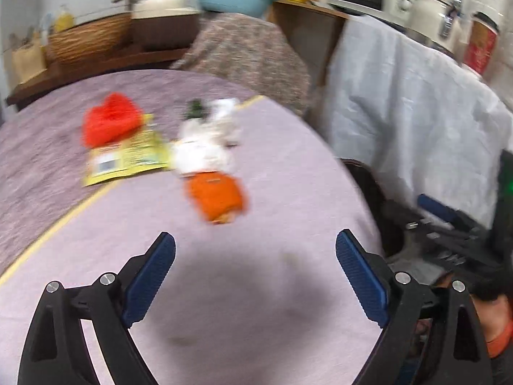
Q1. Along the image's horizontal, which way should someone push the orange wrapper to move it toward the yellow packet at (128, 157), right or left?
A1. left

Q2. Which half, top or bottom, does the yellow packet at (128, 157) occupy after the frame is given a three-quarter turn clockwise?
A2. bottom

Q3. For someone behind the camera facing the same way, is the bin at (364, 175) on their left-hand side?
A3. no

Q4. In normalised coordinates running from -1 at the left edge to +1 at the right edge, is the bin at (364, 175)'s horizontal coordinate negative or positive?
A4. positive

